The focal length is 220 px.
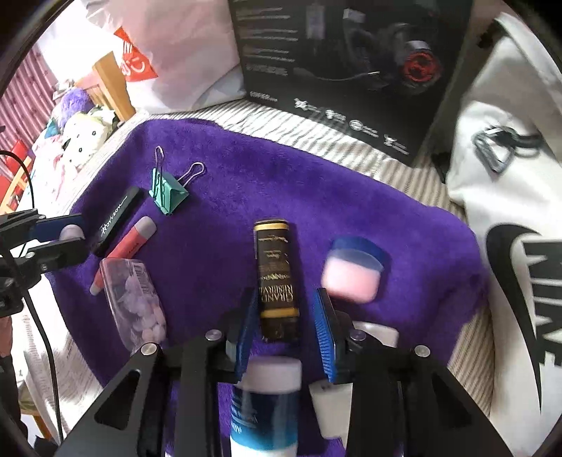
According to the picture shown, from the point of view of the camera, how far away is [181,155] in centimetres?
18.0

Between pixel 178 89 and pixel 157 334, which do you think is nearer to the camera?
pixel 157 334

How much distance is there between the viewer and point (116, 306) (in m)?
0.097

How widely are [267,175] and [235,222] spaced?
0.041 meters

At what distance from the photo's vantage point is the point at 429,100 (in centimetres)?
10.9

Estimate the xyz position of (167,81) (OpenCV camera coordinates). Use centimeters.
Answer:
(-13.5, -18.1, 16.9)

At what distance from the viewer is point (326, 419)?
0.252ft

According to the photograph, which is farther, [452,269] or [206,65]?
[206,65]

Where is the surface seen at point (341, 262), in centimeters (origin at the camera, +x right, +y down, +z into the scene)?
(3.2, 1.3, 11.9)

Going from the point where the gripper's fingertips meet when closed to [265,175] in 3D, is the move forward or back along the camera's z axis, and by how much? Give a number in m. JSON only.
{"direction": "forward", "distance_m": 0.025}

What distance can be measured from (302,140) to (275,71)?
0.272 feet

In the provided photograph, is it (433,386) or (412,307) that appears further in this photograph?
(412,307)

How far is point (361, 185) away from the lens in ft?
0.408

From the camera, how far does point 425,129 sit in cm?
13.3

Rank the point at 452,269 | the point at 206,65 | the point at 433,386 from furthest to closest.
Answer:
1. the point at 206,65
2. the point at 452,269
3. the point at 433,386

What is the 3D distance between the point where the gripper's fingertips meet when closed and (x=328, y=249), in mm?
41

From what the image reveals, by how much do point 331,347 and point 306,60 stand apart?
0.210 m

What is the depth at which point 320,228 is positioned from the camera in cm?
14.5

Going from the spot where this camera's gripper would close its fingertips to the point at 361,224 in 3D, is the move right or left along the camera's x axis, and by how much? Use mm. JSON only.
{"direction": "right", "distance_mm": 49}

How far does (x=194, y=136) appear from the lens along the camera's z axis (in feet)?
0.540

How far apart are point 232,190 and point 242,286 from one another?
7.7 centimetres

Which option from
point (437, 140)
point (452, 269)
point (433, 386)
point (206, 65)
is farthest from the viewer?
point (206, 65)

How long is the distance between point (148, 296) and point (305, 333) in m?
0.105

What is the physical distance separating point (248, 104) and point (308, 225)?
191 mm

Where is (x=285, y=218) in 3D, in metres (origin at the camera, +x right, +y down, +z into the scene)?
(0.000, -0.015, 0.151)

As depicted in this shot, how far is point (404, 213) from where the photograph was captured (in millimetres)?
117

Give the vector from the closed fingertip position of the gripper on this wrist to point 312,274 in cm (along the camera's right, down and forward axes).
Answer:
(1.6, -1.5, 0.5)
